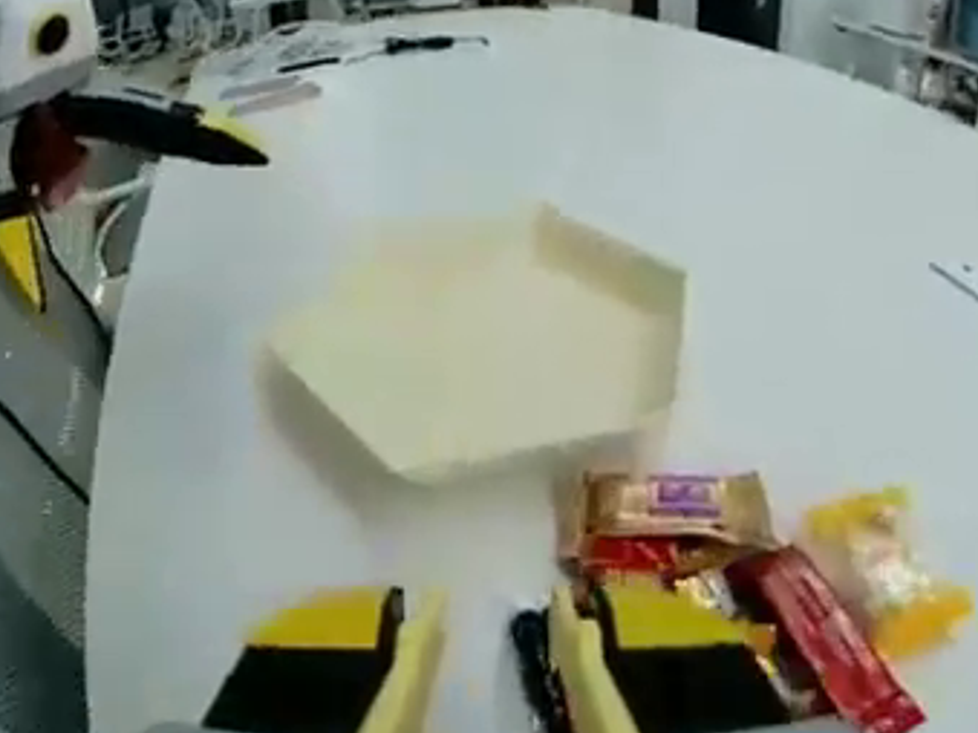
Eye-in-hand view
Prompt: Which lies at the greater depth: the red snack packet at (780, 581) or the cream hexagonal tray at (486, 339)?
Response: The cream hexagonal tray.

Prompt: For my lab report, what is the width of the cream hexagonal tray at (486, 339), in centimetres? Round it.
Response: 21 centimeters.

Prompt: How far apart are the red snack packet at (780, 581) and the cream hexagonal tray at (486, 339) in real space, point to point, in centimetres? Round it.
Response: 19 centimeters.

